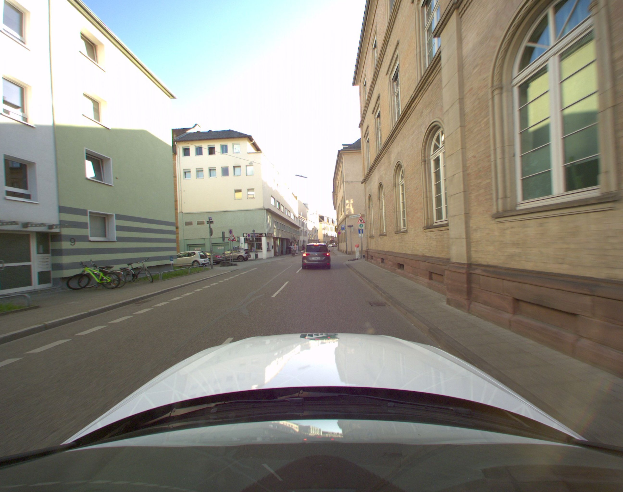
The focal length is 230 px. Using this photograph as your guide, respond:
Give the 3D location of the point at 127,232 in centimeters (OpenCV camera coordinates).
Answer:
(-993, -62, 1226)

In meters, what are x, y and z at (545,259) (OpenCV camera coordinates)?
(3.05, 0.19, 3.10)

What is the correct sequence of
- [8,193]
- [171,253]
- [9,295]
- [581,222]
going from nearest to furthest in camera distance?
[581,222] < [9,295] < [8,193] < [171,253]

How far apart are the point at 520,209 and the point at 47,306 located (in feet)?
38.2

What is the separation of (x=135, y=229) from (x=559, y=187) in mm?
16428

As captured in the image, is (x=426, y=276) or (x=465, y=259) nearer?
(x=465, y=259)

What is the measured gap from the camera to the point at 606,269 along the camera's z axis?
247 centimetres

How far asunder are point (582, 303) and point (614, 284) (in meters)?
0.34

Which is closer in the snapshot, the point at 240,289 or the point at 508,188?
the point at 508,188

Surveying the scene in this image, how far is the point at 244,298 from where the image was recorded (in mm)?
6913

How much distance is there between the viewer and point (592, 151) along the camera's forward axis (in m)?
2.50

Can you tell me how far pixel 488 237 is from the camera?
4.10 m

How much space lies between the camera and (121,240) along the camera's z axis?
11946mm

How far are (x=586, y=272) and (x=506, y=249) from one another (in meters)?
1.11

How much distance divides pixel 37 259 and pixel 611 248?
1494 cm

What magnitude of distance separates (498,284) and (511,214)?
1124 millimetres

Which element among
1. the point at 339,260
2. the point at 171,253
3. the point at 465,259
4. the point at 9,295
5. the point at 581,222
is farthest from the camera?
the point at 339,260

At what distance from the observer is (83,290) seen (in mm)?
9397

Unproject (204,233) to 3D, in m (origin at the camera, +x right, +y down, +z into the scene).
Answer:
(-14.28, -1.37, 29.81)

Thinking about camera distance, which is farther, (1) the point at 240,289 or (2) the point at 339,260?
(2) the point at 339,260

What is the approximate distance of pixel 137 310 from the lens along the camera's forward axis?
21.5 ft

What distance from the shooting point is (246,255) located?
26.3 meters

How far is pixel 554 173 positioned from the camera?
318cm
